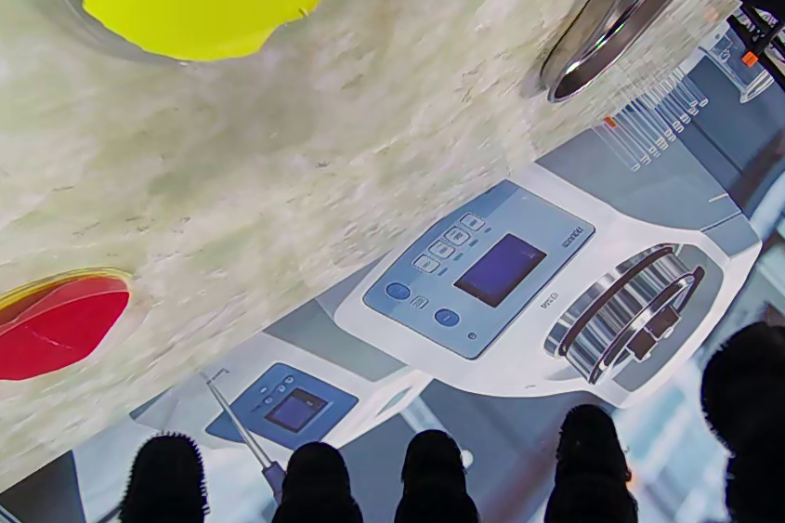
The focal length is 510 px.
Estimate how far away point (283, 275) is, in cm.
42.8
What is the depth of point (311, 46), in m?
0.20
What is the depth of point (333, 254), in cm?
47.6
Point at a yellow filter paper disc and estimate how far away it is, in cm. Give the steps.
Location: (194, 13)
Opposite edges: (90, 14), (307, 14)
Size in the image = 307 − 90 = 217 px
Actual size ≈ 6.7 cm
Distance from the camera = focal length × actual size / size in the image = 510 × 6.7 / 217 = 15.7 cm
